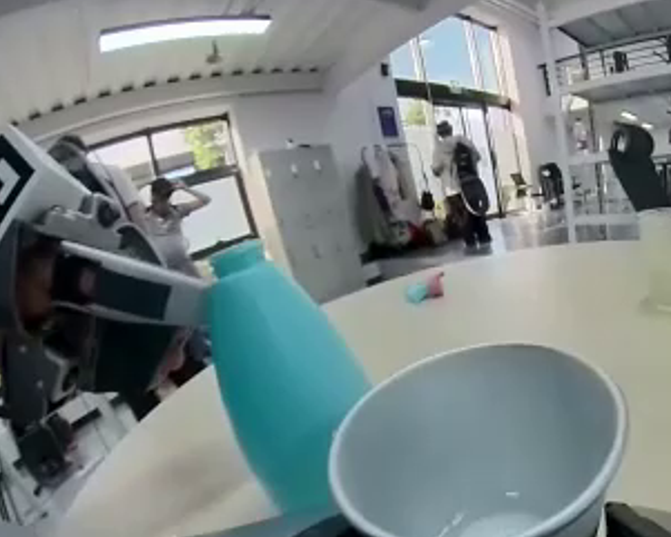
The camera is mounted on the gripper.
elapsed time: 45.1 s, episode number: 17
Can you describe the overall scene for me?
A robot gripper is holding a bottle-shaped object over a pale round table, with an open cup close to the camera. Behind it is a bright room with large windows, a metal cabinet, a rack of hanging clothes and a few people. Metal shelving or framework stands on the right.
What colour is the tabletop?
The tabletop is a pale cream colour.
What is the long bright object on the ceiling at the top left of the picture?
A ceiling light
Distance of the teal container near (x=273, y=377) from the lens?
14.4 centimeters.
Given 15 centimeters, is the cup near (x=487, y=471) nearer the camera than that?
Yes.
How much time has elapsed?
45.1 s
